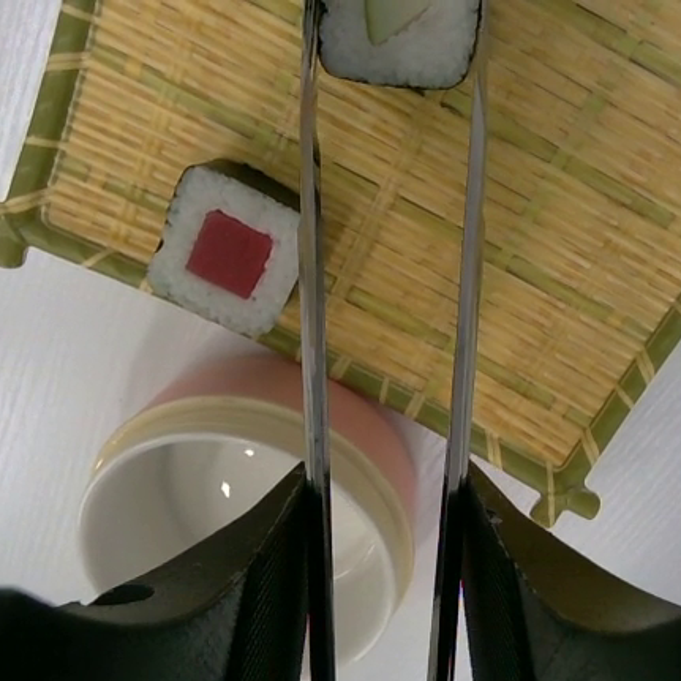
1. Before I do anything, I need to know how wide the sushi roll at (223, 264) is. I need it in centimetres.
3.9 cm.
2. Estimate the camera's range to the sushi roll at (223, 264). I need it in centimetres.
18.2 cm.
